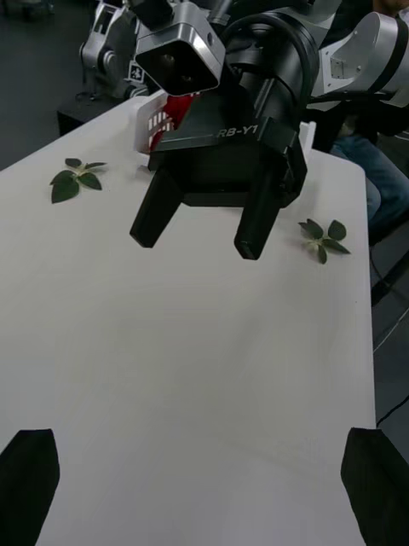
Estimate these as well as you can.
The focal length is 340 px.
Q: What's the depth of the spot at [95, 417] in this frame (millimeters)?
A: Looks like 365 mm.
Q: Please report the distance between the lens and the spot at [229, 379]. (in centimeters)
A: 42 cm or so.
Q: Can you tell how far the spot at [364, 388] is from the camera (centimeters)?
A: 45 cm or so.
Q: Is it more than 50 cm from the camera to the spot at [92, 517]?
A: No
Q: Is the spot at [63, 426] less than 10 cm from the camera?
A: No
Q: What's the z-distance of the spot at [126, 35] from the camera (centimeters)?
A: Looks like 195 cm.
